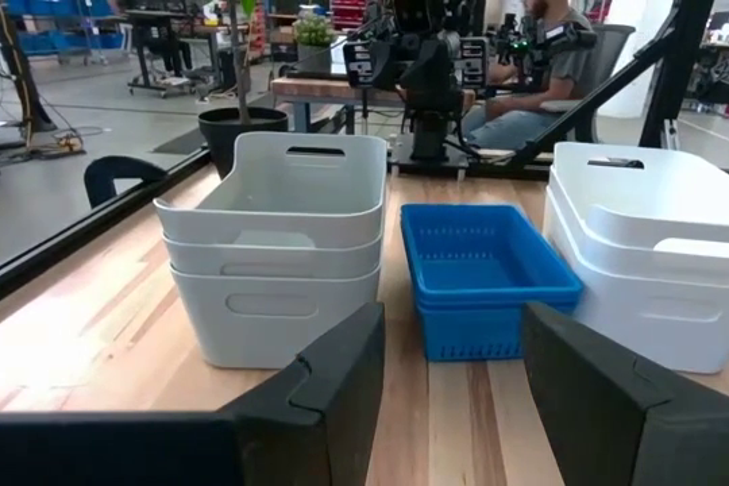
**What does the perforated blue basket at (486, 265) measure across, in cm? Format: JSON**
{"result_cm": 11.9}

